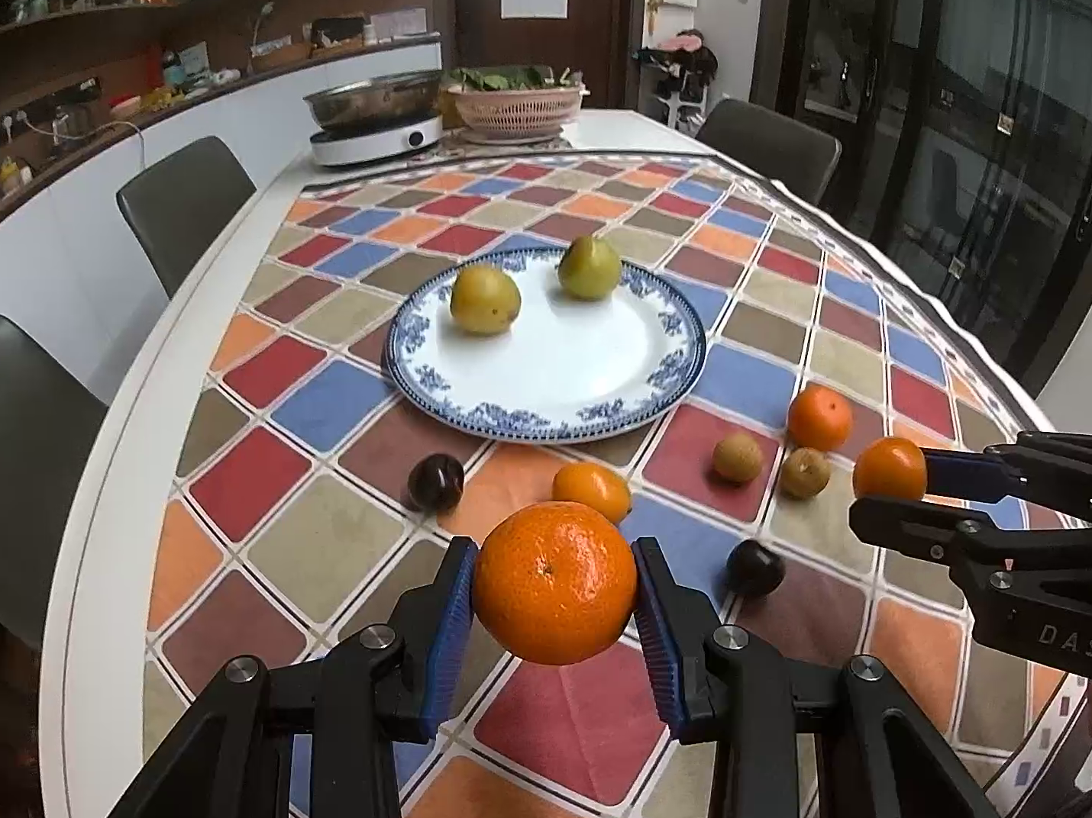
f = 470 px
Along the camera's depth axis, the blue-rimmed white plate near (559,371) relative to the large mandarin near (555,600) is farther.
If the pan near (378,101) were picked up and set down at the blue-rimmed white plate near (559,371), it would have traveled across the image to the right.
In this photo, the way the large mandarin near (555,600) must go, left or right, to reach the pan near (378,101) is left.
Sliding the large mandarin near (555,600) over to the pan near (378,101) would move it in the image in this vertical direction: up.
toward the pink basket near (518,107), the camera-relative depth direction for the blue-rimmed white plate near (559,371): farther
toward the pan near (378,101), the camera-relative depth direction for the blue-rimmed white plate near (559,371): farther
